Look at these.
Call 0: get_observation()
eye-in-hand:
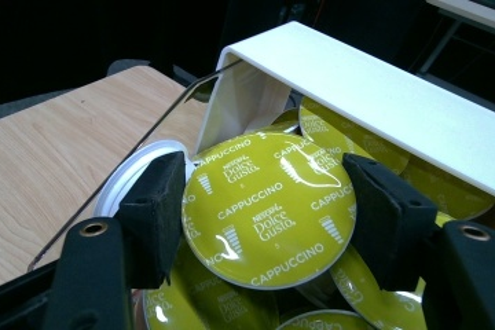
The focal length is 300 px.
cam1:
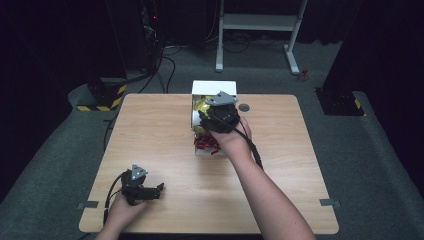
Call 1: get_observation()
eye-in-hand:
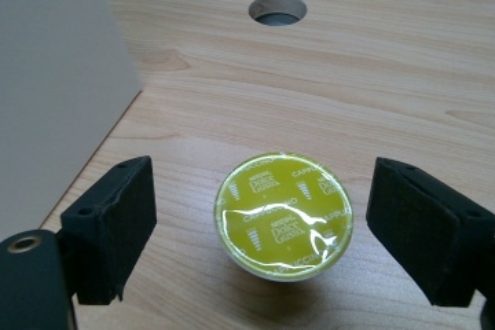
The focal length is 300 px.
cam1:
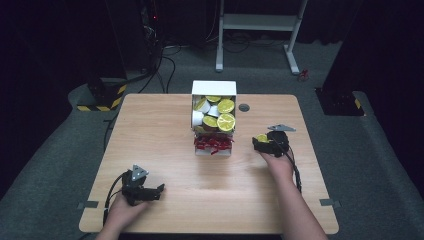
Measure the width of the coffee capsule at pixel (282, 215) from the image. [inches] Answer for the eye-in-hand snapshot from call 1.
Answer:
2.0 in
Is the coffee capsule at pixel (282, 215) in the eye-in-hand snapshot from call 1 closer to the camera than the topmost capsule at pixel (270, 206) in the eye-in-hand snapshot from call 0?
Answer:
no
